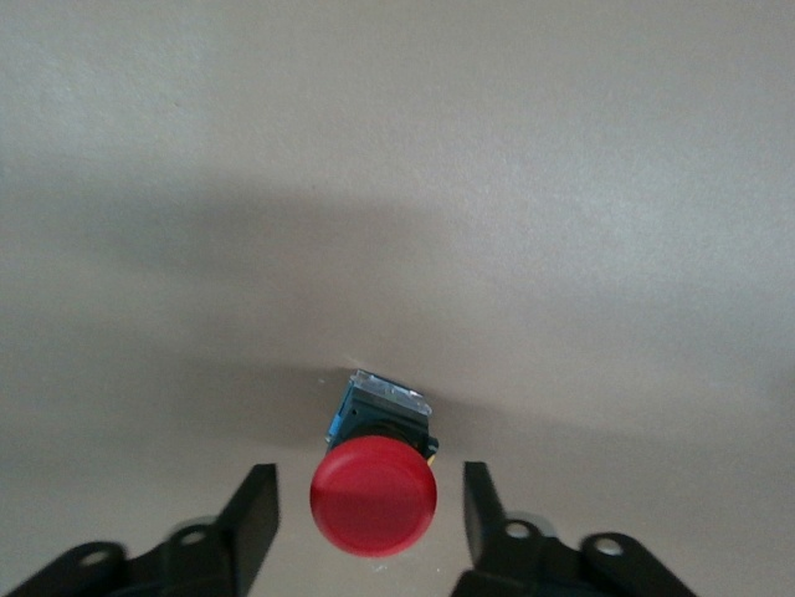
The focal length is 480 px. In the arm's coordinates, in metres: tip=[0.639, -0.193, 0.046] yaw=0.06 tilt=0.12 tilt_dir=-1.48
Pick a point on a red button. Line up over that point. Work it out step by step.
Red button: at (373, 495)
Spot straight below the gripper: (371, 486)
Offset right in the image: about 0.002 m
Offset up in the image: about 0.002 m
Image right, in the arm's axes = (cos(yaw), sin(yaw)) = (cos(0.06), sin(0.06)) = (0.998, 0.060)
Image up, in the arm's axes = (-sin(yaw), cos(yaw)) = (-0.060, 0.998)
Move = offset right * image right + offset up * image up = 0.002 * (0.998, 0.060) + 0.002 * (-0.060, 0.998) = (0.002, 0.002) m
Goal = tip + move = (0.639, -0.193) + (0.002, 0.002) = (0.641, -0.191) m
Distance to move = sqrt(0.002^2 + 0.002^2) = 0.003 m
Lined up already (within 0.02 m)? 0.003 < 0.02, so yes
